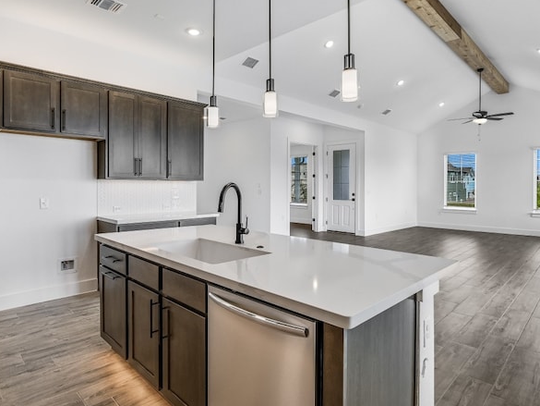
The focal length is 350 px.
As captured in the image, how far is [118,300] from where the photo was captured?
86.9 inches

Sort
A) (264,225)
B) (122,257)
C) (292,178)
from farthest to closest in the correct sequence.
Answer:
(292,178)
(264,225)
(122,257)

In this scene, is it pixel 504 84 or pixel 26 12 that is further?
pixel 504 84

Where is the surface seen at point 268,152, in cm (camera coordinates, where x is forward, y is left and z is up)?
(723, 4, 106)

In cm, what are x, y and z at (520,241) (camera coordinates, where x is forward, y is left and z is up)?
(771, -543, -84)

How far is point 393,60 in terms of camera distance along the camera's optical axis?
5.85 metres

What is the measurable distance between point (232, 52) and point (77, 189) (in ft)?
7.61

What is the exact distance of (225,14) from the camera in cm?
305

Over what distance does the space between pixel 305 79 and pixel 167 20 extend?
295 centimetres

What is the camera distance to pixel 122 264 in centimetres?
215

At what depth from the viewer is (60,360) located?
239 centimetres

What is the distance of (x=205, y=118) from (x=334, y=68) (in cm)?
365

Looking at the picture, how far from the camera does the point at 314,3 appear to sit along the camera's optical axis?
2911 mm

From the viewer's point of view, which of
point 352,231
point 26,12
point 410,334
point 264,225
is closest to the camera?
point 410,334

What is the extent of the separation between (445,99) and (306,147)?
375 centimetres

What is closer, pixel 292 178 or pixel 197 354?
pixel 197 354

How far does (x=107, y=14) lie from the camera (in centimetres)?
310

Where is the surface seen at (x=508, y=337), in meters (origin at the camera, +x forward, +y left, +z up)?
(2.87, -1.92, -1.08)

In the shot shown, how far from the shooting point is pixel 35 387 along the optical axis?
2085 mm

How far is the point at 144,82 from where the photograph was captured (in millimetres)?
4140

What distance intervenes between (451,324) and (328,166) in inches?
250

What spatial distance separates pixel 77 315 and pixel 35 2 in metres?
2.79

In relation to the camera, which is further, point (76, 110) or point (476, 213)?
point (476, 213)
